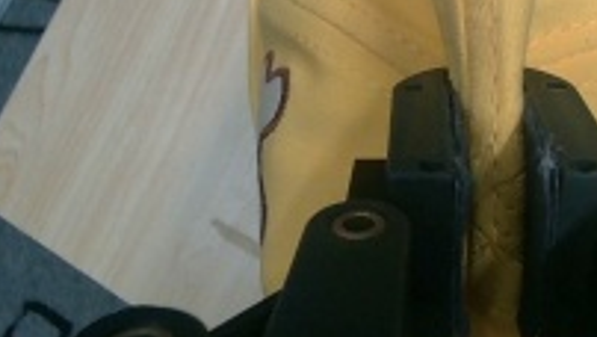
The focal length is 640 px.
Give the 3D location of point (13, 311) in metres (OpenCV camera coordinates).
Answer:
(-0.502, 0.253, 1.300)

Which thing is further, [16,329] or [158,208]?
[16,329]

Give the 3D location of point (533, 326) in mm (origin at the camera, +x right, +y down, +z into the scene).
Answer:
(31, 21, 84)

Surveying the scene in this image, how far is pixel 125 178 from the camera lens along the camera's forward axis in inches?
19.56

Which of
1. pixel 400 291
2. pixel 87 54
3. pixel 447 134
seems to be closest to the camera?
pixel 400 291

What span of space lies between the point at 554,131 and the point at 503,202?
13 millimetres

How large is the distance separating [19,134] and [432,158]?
1.642ft

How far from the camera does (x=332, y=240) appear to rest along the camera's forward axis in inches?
2.86

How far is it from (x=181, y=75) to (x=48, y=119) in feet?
0.369

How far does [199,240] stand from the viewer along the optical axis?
0.476 metres

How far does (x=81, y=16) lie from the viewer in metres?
0.510

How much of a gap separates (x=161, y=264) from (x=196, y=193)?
56 mm

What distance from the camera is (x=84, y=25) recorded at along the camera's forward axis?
0.509m

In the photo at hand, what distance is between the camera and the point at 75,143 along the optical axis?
512 millimetres

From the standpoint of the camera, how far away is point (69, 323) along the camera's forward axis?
1.261 meters

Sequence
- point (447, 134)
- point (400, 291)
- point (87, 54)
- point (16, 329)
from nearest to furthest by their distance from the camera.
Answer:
point (400, 291), point (447, 134), point (87, 54), point (16, 329)

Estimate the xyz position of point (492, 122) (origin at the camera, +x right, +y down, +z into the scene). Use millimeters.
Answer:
(28, -6, 90)

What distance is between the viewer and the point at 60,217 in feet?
1.692

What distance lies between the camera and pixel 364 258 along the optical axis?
69 mm

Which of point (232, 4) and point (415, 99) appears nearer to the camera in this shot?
point (415, 99)
